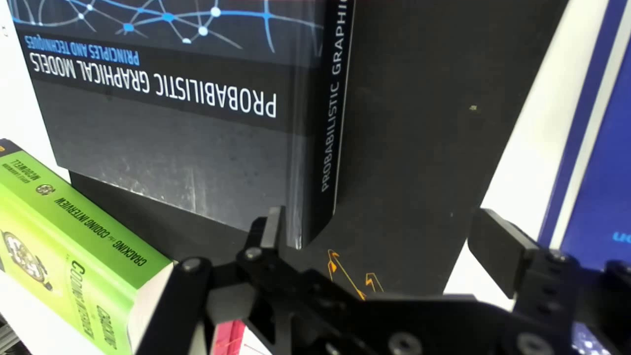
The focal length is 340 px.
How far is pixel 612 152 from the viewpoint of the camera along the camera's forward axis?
152 mm

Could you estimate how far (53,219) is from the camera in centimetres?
32.6

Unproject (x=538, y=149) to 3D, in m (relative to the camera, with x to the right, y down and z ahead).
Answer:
(0.110, -0.013, 0.163)

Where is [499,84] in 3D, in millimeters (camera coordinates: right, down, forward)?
(88, -43, 158)

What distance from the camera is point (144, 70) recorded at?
180 mm

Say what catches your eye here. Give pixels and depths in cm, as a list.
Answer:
- black mat [408, 147]: 18.7 cm
- blue book [601, 197]: 16.0 cm

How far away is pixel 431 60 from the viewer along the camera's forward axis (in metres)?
0.17

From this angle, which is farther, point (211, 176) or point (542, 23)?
point (211, 176)

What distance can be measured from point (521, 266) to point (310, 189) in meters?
0.10

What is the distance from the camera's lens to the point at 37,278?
383 millimetres

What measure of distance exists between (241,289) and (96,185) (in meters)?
0.30

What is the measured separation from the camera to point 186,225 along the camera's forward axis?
0.30m

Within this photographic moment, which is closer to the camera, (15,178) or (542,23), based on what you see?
(542,23)

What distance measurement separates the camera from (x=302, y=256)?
10.01 inches

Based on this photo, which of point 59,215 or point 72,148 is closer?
point 72,148

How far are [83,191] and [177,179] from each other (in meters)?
0.22

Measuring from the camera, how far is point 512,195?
6.95 inches

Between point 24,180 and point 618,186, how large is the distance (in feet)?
1.57
